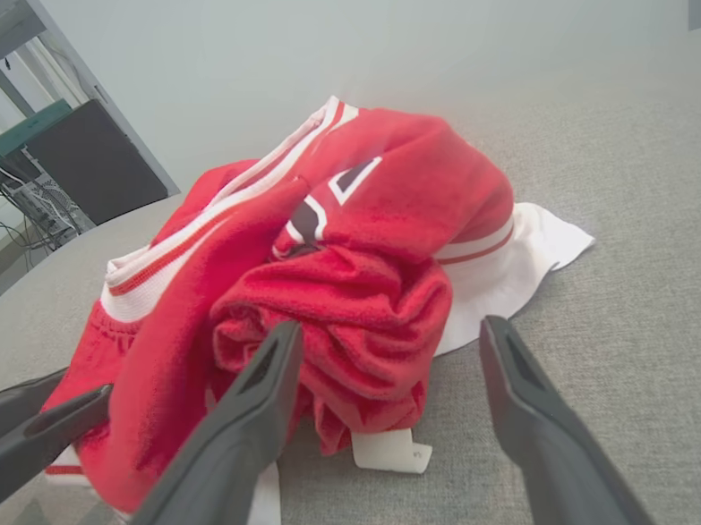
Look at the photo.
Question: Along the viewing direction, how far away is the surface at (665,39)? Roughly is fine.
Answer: 34 centimetres

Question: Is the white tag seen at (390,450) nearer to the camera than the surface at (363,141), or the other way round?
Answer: the surface at (363,141)

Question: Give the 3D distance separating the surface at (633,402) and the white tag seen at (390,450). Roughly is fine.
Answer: 9 centimetres

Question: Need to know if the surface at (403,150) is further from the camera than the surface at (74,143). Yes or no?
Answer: no

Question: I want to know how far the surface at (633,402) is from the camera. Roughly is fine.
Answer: 14 centimetres

